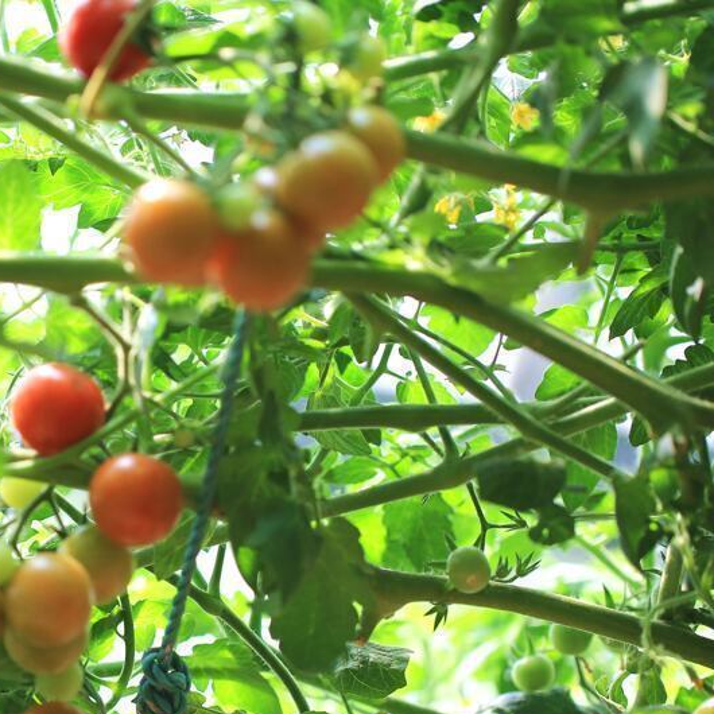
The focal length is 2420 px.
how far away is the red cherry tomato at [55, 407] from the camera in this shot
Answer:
Somewhere near 67.9 cm.
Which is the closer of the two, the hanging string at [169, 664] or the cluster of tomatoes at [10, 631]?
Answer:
The nearer one is the cluster of tomatoes.
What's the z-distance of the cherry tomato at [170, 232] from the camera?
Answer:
About 59.2 cm.
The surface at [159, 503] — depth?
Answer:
65.6 cm or so.
